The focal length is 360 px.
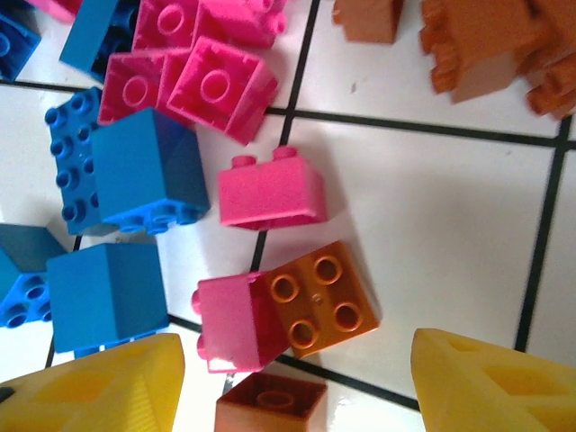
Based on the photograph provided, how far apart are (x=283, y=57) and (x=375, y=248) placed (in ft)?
0.302

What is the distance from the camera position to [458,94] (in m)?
0.123

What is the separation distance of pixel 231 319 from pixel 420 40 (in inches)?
4.65

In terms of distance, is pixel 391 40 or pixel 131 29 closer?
pixel 391 40

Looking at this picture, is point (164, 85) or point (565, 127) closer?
point (565, 127)

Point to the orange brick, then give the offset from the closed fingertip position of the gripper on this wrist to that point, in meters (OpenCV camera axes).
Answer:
(319,295), offset (0.009, -0.009, 0.026)

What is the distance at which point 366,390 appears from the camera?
0.131m

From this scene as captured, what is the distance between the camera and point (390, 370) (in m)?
0.128

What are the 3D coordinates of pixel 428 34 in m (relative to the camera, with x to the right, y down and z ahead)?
(0.048, -0.063, 0.119)

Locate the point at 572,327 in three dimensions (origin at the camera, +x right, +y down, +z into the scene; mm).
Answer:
(91, 34, 112)

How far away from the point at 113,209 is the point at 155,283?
0.040 metres

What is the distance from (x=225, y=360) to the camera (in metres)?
0.117

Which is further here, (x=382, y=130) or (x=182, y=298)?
(x=182, y=298)

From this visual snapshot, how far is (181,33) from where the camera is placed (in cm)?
14.8

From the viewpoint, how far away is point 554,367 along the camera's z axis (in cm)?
6.7

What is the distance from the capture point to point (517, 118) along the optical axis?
0.124 metres

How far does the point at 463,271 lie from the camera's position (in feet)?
0.407

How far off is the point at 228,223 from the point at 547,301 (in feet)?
0.356
